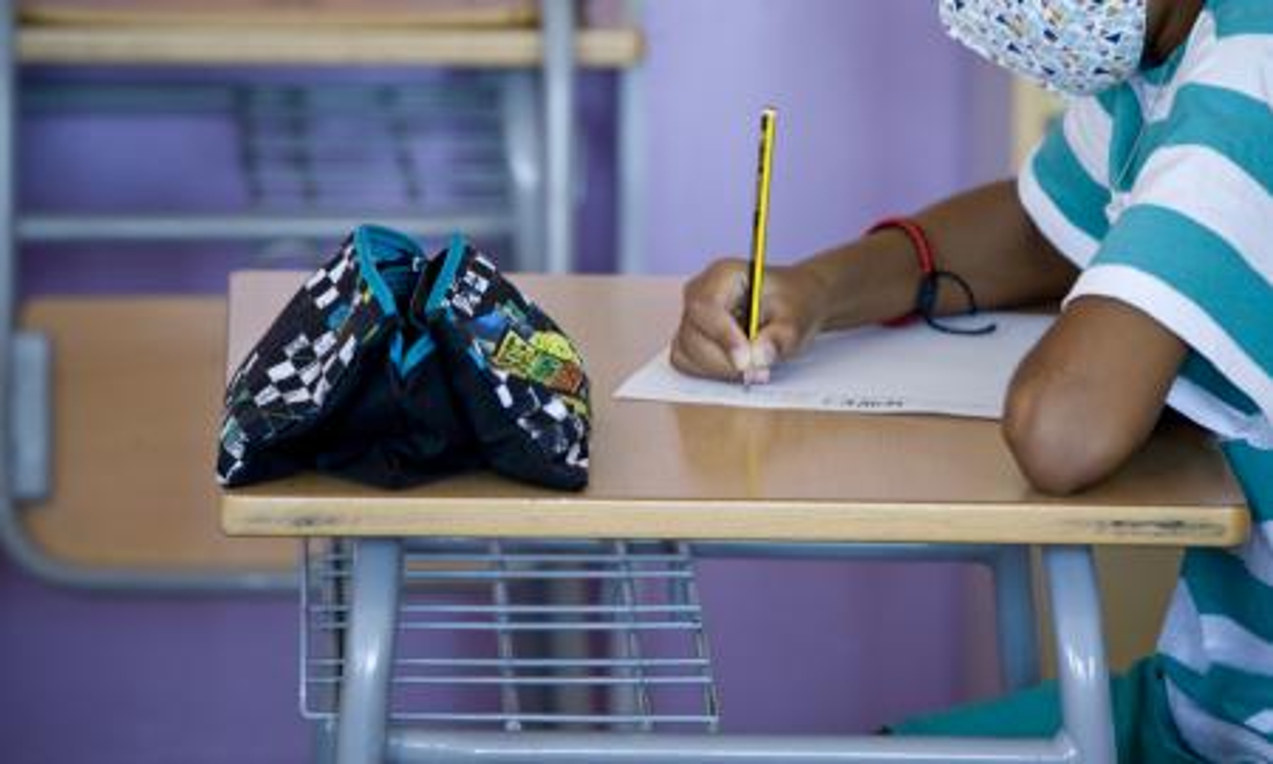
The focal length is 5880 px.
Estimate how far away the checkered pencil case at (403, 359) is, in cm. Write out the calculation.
Edges: (226, 384), (590, 384)
Real size ≈ 23.3 cm
Size in pixels = 590 - 226 = 364 px
Distance from the camera = focal length · real size / size in pixels = 5880 · 23.3 / 364 = 376.4 cm
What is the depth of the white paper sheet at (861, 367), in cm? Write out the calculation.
Edges: (640, 367), (1016, 367)
Real size ≈ 26.5 cm
Size in pixels = 1016 - 640 = 376 px
Distance from the camera = focal length · real size / size in pixels = 5880 · 26.5 / 376 = 414.4 cm
